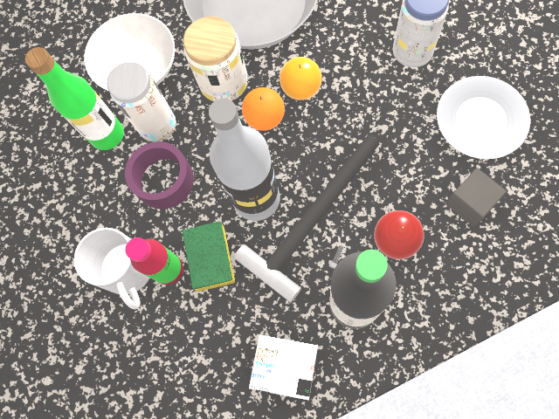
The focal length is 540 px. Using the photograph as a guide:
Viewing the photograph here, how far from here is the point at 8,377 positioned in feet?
2.67

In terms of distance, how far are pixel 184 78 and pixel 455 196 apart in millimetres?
498

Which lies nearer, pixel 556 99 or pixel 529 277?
pixel 529 277

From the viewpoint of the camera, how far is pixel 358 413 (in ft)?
4.38

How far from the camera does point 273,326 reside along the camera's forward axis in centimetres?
80.5

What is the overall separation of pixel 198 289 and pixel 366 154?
333 millimetres

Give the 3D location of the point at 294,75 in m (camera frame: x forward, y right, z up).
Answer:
(0.855, 0.025, 0.213)

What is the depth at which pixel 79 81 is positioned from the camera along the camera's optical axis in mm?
771

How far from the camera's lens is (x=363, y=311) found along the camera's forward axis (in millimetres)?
608

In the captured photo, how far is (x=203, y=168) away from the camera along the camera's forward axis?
88.8 centimetres

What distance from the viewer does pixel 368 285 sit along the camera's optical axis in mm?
549

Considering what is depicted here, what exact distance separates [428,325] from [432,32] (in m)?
0.44

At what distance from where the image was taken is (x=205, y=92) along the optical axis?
895 millimetres

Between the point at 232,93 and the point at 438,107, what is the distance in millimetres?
338

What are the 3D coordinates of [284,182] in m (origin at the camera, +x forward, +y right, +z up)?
(0.870, 0.008, 0.045)

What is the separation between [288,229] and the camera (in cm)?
84.6

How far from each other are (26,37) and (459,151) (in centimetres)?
79.1

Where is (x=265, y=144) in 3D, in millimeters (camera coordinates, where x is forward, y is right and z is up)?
(682, -18, 82)

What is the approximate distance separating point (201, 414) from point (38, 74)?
1.696 feet
